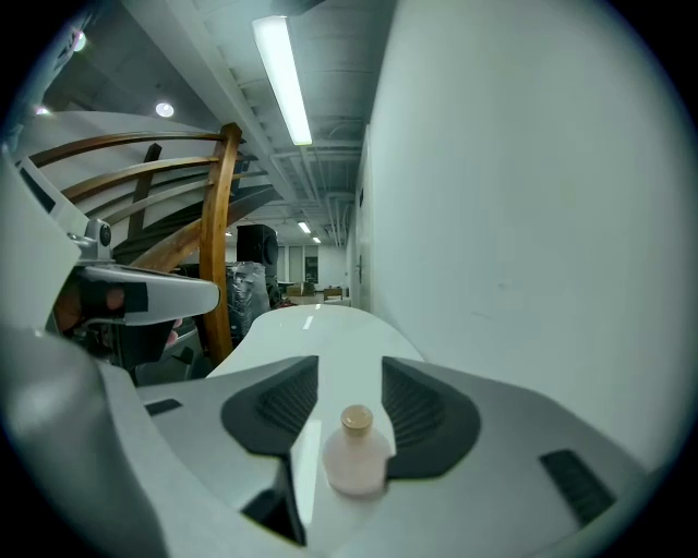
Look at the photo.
am i right that the point at 286,222 is further from camera than the point at 283,153

yes

Please verify whether the lens is less than 0.4 meters from the point at 376,251.

no

0.6 meters — is the point at 453,153 closer than that to the camera?

yes

Camera-wise, the point at 321,129 or the point at 344,271, which is closer? Reply in plain English.

When the point at 321,129 and the point at 344,271 are compared by distance to the camera, the closer is the point at 321,129.

Find the distance between the point at 425,296 and the camera. Reply in plain English.

The camera is separated from the point at 425,296 by 0.39 meters.

I'd like to know the distance between the point at 376,251 and the point at 344,271. Reply in plain English.

The actual distance between the point at 376,251 and the point at 344,271 is close to 3.46 meters.

